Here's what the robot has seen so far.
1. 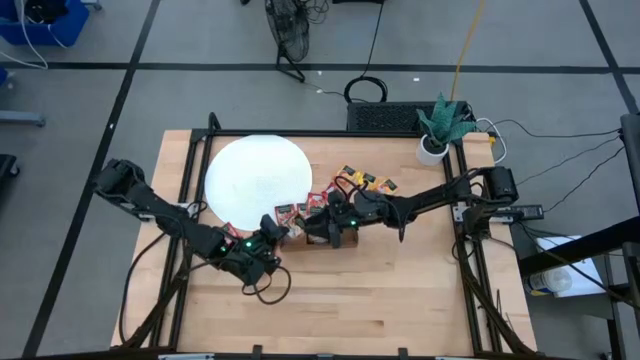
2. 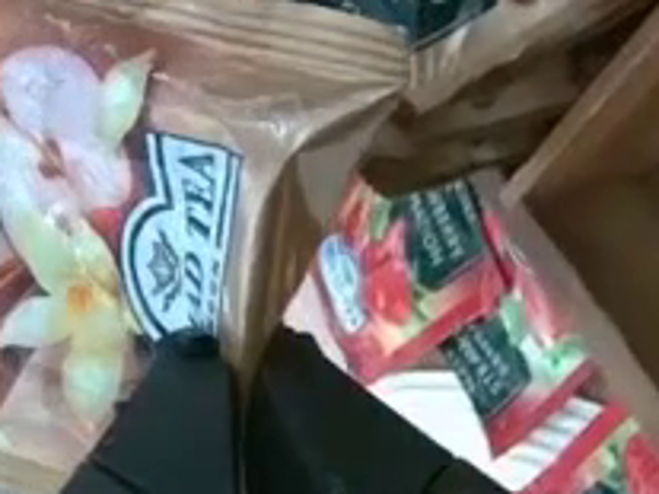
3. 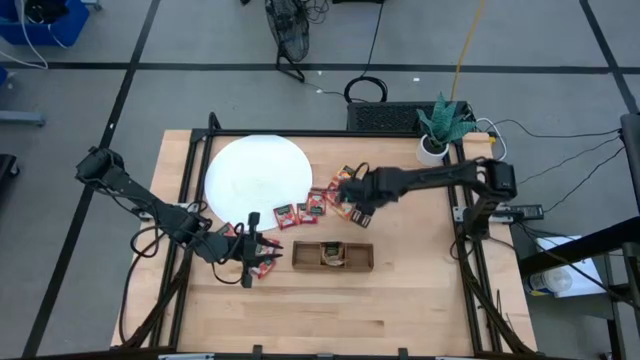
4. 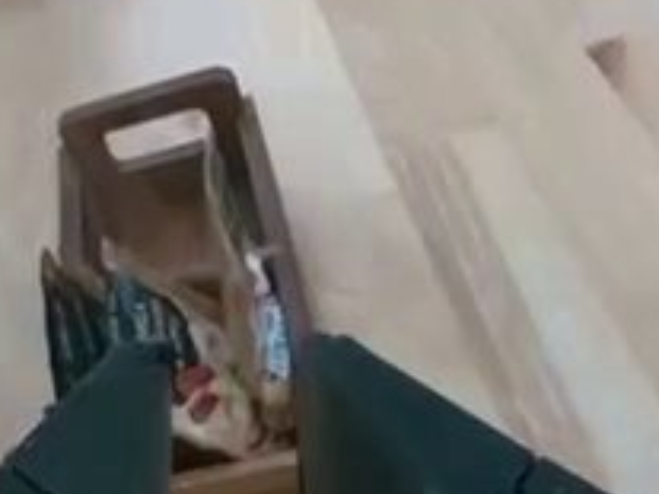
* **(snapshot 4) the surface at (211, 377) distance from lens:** 295 mm
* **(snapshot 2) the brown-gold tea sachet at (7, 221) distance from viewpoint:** 112 mm
